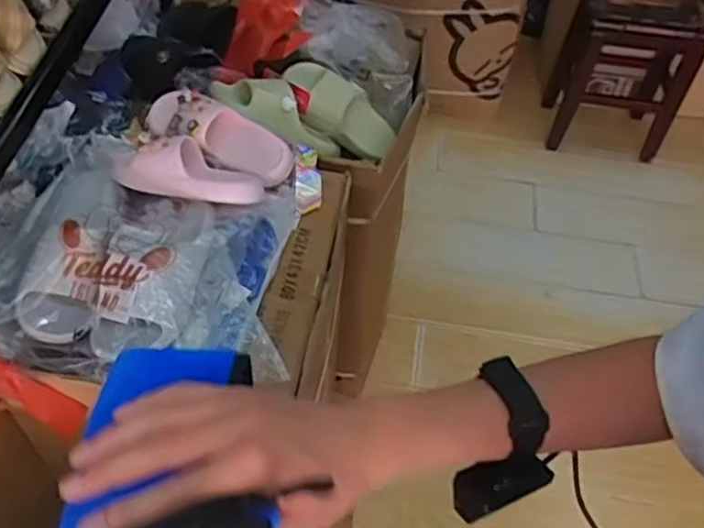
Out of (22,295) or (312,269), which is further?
(312,269)

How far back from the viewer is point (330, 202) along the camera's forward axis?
3.678 feet

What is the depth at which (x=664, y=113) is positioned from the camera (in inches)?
92.11

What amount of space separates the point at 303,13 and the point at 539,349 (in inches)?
41.94

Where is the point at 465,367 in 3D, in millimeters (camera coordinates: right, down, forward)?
(296, 270, 1854)

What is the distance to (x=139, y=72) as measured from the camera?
1.241 metres

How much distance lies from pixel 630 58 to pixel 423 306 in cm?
109.3

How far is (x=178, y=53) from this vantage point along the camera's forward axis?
1.214 metres

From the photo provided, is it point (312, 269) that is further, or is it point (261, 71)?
point (261, 71)

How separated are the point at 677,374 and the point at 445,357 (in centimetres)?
141.2

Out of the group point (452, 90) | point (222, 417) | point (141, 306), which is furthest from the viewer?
point (452, 90)

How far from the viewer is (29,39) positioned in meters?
1.036

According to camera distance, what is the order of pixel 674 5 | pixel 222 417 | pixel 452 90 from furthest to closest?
1. pixel 452 90
2. pixel 674 5
3. pixel 222 417

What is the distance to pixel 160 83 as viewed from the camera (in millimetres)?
1242

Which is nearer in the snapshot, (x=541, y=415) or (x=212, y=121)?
(x=541, y=415)

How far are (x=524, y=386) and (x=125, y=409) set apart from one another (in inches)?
9.85

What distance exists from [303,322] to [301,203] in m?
0.216

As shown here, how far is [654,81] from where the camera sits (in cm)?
234.3

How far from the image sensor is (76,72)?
4.458ft

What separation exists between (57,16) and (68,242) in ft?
1.553

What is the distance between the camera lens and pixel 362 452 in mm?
417

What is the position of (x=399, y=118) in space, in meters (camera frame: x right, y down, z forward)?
(0.085, -0.263, 1.280)

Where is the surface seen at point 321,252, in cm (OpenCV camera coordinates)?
(-4.7, -1.7, 106.8)
